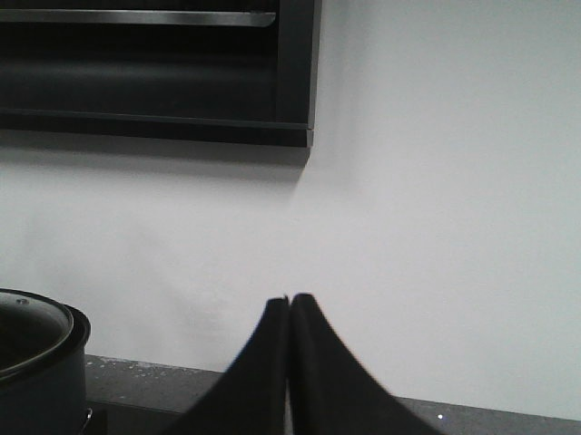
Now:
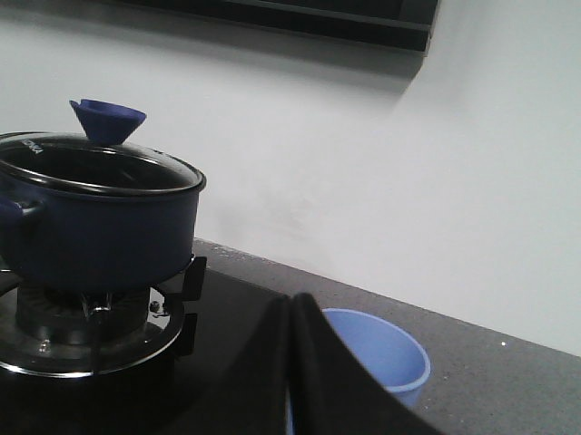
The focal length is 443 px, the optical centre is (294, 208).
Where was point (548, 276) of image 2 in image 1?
[468, 337]
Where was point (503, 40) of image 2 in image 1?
[380, 121]
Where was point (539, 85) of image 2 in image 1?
[421, 159]
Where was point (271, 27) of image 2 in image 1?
[152, 137]
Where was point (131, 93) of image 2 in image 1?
[13, 214]
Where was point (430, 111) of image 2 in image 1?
[327, 195]
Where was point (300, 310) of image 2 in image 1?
on the gripper
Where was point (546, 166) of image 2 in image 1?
[444, 232]
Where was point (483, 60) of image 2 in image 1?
[366, 141]
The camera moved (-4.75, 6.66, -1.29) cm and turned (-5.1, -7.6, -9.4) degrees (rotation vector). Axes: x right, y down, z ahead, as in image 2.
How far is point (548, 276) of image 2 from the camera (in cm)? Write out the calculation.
Match in image 1: (468, 337)
Lens distortion: small
With the camera's turn undone = (468, 337) rotated by (5.1, 7.6, 9.4) degrees = (513, 334)
Shift in y = 334 - 276 = 58 px
Pixels from centre = 334 - 208 = 126 px
Depth = (focal length * move down - pixels from centre * move ahead) / shift = (443 * 6.66 - 126 * (-1.29)) / 58 = (2950.38 - (-162.54)) / 58 = 3112.92 / 58 = 53.7 cm
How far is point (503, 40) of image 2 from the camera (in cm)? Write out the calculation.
Match in image 1: (380, 121)
Lens distortion: small
With the camera's turn undone = (380, 121) rotated by (5.1, 7.6, 9.4) degrees = (463, 96)
Shift in y = 96 - 40 = 56 px
Pixels from centre = 96 - 208 = -112 px
Depth = (focal length * move down - pixels from centre * move ahead) / shift = (443 * 6.66 - (-112) * (-1.29)) / 56 = (2950.38 - 144.48) / 56 = 2805.9 / 56 = 50.1 cm
